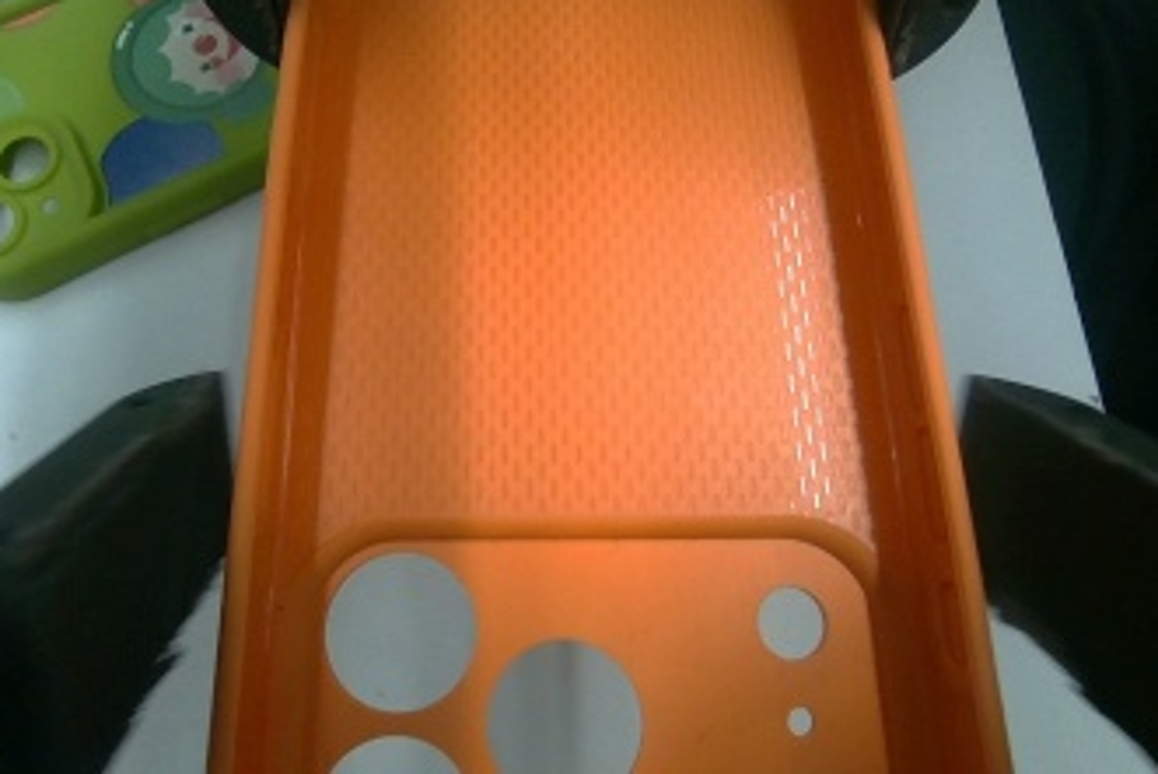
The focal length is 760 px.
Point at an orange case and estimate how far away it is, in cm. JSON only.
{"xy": [585, 285], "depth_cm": 9.9}
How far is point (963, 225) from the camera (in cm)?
19.2
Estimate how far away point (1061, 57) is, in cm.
28.8
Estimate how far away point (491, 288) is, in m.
0.099
